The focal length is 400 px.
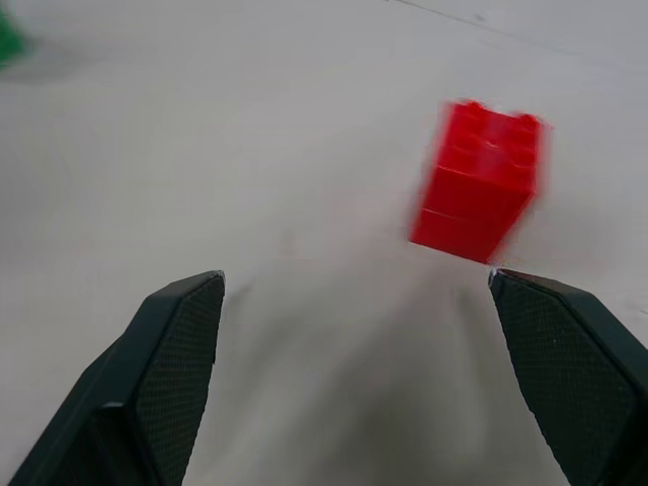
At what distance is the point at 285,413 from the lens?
0.335ft

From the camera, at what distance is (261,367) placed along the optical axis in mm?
110

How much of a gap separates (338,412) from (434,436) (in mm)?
24

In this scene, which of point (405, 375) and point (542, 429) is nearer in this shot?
point (542, 429)

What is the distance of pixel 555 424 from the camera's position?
2.91 inches

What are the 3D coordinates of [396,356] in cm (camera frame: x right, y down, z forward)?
(2.1, 3.2, 11.2)

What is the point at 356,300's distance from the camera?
0.123 m

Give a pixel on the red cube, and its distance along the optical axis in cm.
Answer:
(477, 182), 10.9 cm

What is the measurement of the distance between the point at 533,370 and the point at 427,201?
5.6 centimetres

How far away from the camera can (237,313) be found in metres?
0.119

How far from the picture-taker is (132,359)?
62mm

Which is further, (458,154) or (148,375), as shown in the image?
(458,154)

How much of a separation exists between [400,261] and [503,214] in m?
0.035

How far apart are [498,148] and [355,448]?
89mm

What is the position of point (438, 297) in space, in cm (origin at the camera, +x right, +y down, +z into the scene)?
(3.6, 1.7, 12.3)

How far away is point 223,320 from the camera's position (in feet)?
0.385

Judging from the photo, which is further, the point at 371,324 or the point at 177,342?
the point at 371,324

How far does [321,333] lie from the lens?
0.381ft
